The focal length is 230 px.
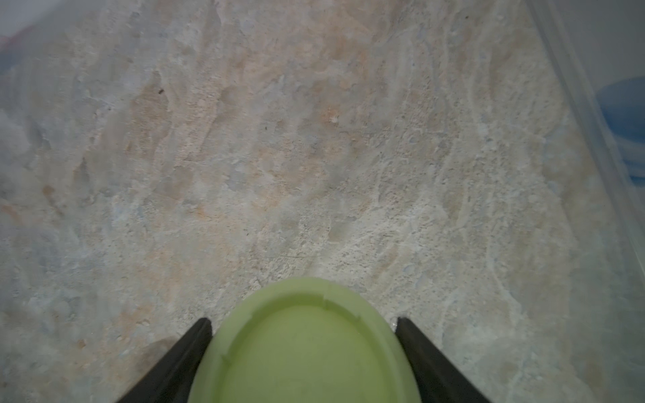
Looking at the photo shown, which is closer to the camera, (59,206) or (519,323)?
(519,323)

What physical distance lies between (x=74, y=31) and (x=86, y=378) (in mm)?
268

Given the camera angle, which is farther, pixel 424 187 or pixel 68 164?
pixel 68 164

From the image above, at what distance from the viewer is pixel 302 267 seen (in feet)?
0.534

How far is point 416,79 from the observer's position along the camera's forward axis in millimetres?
149

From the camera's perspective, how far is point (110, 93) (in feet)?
0.589

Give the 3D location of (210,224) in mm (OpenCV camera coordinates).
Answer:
(-74, 16, 171)

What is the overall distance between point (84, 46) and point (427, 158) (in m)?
0.276

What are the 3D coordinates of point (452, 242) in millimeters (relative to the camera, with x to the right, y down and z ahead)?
(95, 25, 149)

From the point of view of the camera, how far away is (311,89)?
15.8 cm

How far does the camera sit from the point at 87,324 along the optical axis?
0.614 ft

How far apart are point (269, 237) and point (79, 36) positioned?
218 millimetres

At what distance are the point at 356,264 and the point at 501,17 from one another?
175 mm

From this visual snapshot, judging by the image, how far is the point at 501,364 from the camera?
0.483 feet

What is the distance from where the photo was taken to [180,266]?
175 millimetres

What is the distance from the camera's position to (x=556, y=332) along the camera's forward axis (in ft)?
0.468

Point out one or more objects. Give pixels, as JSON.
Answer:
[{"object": "green lid", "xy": [306, 348]}]
